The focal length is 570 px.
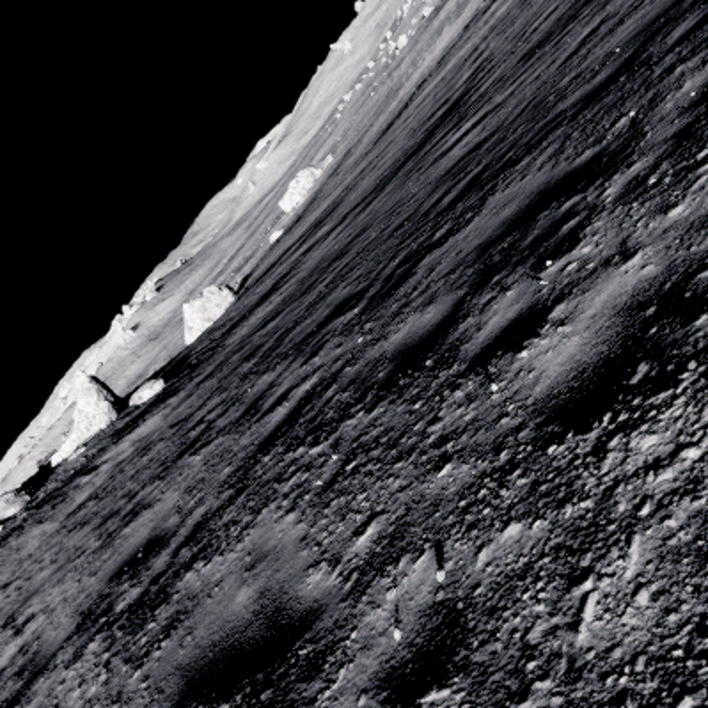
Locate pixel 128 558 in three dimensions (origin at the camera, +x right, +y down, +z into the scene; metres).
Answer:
(-2.79, 2.53, 6.97)

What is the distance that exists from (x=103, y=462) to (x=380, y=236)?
10630mm

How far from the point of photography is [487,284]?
449 centimetres

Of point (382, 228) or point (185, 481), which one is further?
point (382, 228)

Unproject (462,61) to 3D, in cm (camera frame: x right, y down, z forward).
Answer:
(616, -1660, 3284)

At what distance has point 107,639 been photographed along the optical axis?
5.25 meters

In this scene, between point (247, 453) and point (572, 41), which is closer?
point (247, 453)

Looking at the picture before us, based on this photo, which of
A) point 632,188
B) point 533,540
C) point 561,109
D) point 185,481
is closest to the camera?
point 533,540

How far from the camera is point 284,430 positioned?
231 inches

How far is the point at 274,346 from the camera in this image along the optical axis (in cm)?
1064

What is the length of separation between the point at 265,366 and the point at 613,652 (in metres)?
8.50

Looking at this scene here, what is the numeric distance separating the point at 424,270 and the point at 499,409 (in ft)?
11.5

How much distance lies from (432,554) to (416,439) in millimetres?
1015

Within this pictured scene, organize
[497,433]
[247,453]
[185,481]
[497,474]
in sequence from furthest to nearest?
1. [185,481]
2. [247,453]
3. [497,433]
4. [497,474]

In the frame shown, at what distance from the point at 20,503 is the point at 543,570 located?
20332 mm

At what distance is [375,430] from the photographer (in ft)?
13.3

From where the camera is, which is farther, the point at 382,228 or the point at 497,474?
the point at 382,228

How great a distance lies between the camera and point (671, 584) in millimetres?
1600

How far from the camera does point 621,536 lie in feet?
6.05

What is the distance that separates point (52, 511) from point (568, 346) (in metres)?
16.2

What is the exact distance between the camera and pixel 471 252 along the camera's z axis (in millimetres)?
5450

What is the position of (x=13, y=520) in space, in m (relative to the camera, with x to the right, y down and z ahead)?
(-10.67, 5.25, 17.73)

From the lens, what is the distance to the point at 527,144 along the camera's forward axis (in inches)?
279
